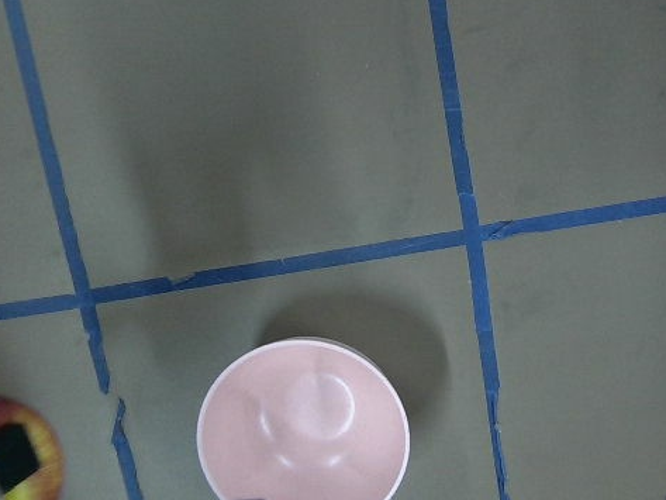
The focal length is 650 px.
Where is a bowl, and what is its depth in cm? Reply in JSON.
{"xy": [303, 423], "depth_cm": 41.8}
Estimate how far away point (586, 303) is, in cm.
40.9
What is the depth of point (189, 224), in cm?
39.8
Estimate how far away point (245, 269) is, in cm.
40.4
